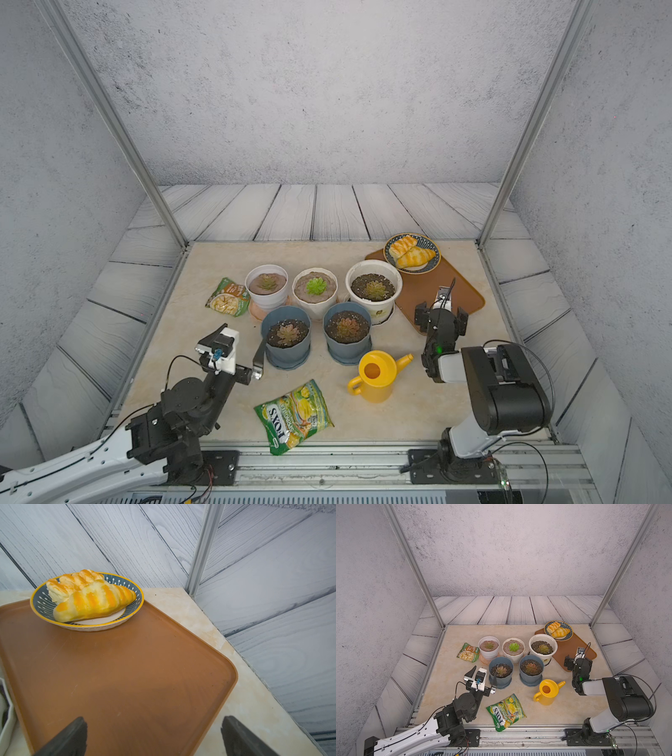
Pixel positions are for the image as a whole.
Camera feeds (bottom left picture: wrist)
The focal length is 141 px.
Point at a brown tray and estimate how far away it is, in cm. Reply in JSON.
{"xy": [121, 667], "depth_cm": 21.5}
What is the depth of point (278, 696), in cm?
26.6
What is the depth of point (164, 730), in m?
0.166
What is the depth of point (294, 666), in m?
0.248
